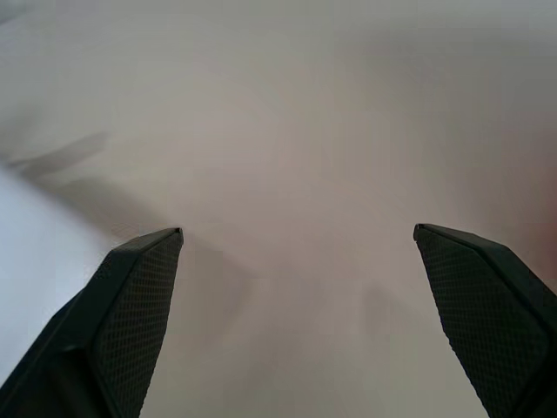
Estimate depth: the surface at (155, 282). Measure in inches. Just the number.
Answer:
3.2
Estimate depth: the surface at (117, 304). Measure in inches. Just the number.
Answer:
2.4
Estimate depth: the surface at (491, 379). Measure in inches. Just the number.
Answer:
2.7
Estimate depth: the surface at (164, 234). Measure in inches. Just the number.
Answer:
3.7
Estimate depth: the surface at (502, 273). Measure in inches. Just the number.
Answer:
2.6
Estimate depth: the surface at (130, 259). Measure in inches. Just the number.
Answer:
2.8
